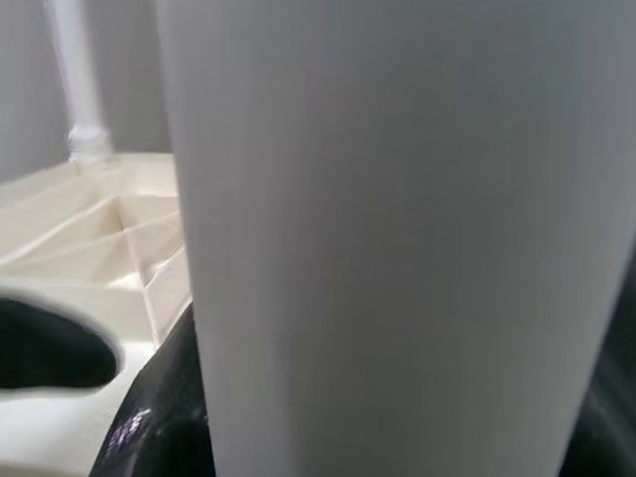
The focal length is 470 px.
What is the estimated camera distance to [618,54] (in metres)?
0.043

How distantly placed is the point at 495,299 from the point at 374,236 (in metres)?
0.015

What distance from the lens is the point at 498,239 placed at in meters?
0.048

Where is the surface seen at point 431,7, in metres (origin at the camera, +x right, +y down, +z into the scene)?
(0.010, -0.020, 0.040)

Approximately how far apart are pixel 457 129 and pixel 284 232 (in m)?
0.020

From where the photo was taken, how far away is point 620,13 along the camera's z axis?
0.041m

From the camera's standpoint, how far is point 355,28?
4.1 cm

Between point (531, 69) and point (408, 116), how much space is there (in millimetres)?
12

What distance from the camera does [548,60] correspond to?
4.2 cm

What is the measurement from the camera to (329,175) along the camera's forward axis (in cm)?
4.6

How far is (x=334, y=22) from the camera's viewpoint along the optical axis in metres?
0.041

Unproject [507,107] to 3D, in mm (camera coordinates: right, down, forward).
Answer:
(18, -12, 43)

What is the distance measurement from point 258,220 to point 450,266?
21 mm

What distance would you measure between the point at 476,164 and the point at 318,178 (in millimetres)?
15

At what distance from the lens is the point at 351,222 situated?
0.047 m

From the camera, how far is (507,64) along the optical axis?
0.042 meters

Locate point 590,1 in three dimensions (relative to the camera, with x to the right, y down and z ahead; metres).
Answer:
(0.023, -0.020, 0.040)
